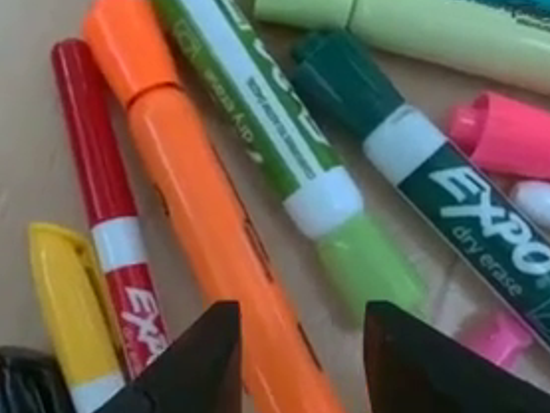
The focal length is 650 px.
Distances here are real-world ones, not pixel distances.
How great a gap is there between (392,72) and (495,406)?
11.6 cm

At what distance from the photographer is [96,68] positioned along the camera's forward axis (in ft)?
0.519

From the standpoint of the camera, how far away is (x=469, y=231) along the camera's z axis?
0.149 metres

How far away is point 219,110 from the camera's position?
0.539 ft

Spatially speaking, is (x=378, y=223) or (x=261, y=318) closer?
(x=261, y=318)

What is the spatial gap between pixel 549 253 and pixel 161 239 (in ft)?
0.296

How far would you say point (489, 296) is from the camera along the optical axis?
161mm

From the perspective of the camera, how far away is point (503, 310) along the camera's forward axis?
0.510 feet

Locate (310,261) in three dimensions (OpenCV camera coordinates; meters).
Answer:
(0.009, 0.013, 0.159)

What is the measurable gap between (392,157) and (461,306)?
0.041 meters

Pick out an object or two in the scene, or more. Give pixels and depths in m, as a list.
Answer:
- orange marker [209,229]: 0.146 m

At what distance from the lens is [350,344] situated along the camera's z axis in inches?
6.14

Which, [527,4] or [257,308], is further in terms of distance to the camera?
[527,4]

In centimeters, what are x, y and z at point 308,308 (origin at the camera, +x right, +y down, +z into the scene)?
(0.8, 2.5, 15.7)

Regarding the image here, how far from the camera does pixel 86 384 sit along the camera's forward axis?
0.457 ft

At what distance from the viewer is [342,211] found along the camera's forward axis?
0.487 ft

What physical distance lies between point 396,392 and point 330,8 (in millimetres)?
102
